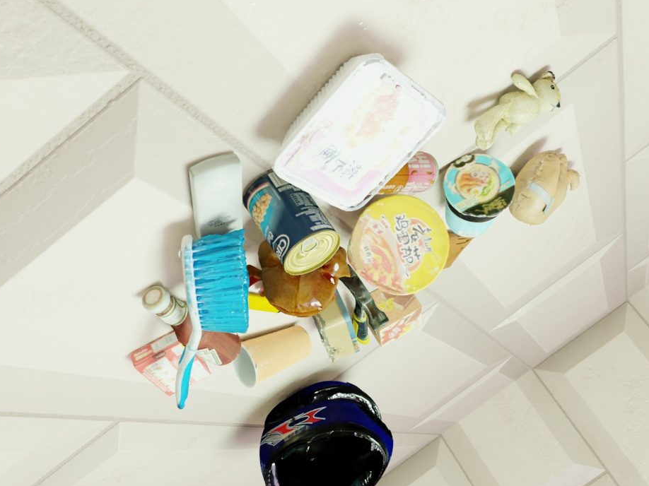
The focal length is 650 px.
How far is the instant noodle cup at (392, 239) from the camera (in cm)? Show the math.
Edges: (348, 245), (450, 245)
Physical size across the view ≈ 14.7 cm
Size in the image = 450 − 348 = 102 px
Distance = focal length × physical size ÷ size in the image = 650 × 14.7 ÷ 102 = 93.7 cm
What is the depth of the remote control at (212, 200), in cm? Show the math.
Edges: (213, 155), (222, 234)
Physical size across the view ≈ 9.2 cm
Size in the image = √((222 − 213)² + (234 − 155)²) = 80 px
Distance = focal length × physical size ÷ size in the image = 650 × 9.2 ÷ 80 = 74.7 cm
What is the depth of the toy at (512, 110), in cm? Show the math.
Edges: (474, 127), (555, 79)
Physical size across the view ≈ 13.3 cm
Size in the image = √((555 − 474)² + (127 − 79)²) = 94 px
Distance = focal length × physical size ÷ size in the image = 650 × 13.3 ÷ 94 = 92.0 cm
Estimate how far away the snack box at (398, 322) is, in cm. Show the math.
Edges: (380, 291), (380, 345)
Physical size across the view ≈ 10.5 cm
Size in the image = 345 − 291 = 54 px
Distance = focal length × physical size ÷ size in the image = 650 × 10.5 ÷ 54 = 126.4 cm
